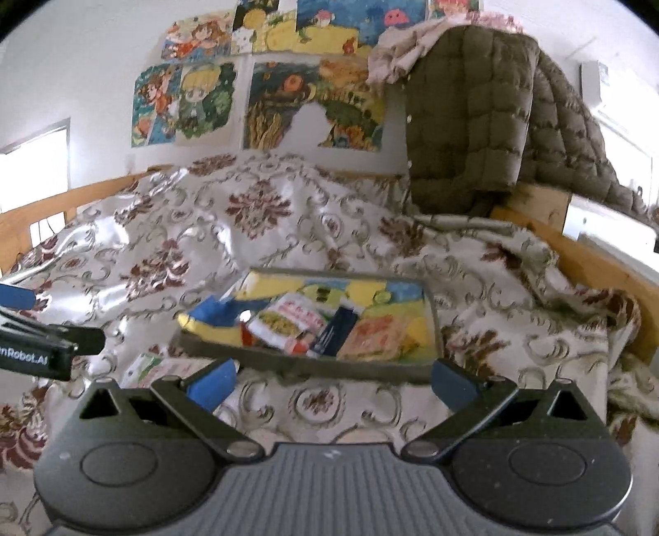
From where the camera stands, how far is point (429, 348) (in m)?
0.407

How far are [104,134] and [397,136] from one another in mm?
1357

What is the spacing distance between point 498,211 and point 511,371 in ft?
1.520

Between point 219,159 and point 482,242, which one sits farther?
point 219,159

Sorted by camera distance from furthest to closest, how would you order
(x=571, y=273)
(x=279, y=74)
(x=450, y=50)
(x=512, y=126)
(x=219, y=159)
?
(x=279, y=74), (x=219, y=159), (x=450, y=50), (x=512, y=126), (x=571, y=273)

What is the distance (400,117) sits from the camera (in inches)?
40.70

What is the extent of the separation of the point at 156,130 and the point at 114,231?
72.9cm

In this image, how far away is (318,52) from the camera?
920 millimetres

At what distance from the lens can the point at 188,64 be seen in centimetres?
92.0

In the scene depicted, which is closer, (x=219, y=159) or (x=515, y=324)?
(x=515, y=324)

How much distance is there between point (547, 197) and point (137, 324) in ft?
2.541

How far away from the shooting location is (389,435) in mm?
285

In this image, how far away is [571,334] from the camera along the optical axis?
266 mm

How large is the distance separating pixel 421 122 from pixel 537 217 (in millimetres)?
450

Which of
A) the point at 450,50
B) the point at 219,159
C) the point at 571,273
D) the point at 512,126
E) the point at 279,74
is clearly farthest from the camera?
the point at 279,74

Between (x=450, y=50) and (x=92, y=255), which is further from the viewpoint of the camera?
(x=450, y=50)

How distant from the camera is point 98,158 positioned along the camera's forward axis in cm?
106.4

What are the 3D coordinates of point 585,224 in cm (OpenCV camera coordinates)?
(48.0, -11.8, 42.8)

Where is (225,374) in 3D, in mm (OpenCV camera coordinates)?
(-42, 34, 110)

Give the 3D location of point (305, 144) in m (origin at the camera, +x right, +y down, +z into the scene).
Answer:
(-0.109, -0.548, 1.085)

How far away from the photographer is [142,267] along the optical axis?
0.562 m

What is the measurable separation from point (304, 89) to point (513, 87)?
2.559 ft

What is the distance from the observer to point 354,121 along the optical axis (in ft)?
3.436
